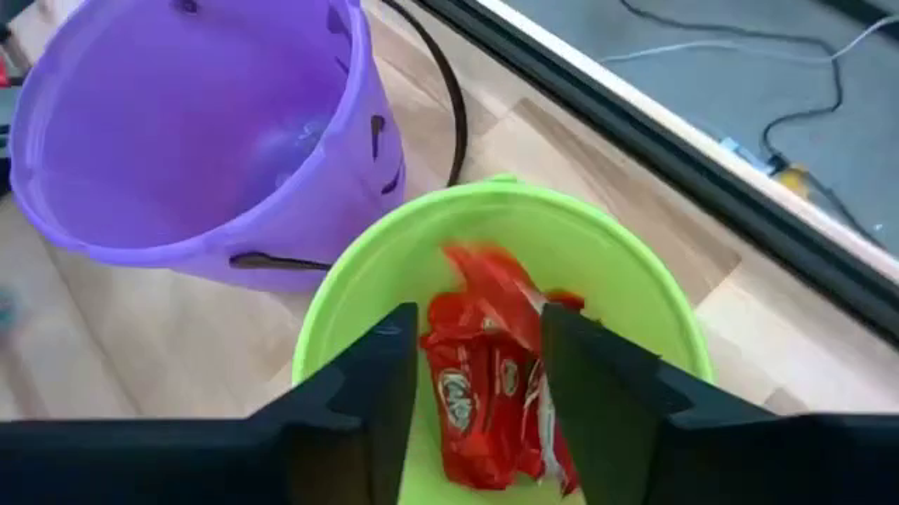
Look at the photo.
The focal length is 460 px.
Counting only the direction the gripper points, the red-wrapped candy at pixel column 483, row 386 is ahead of the jaw tips by 0.097 m.
Straight-line range from the fingertips to the green bucket at pixel column 617, row 281: 0.097 m.
In the wrist view, the vertical jog that puts the tool tip in line with the red-wrapped candy at pixel column 483, row 386 is 0.090 m down.
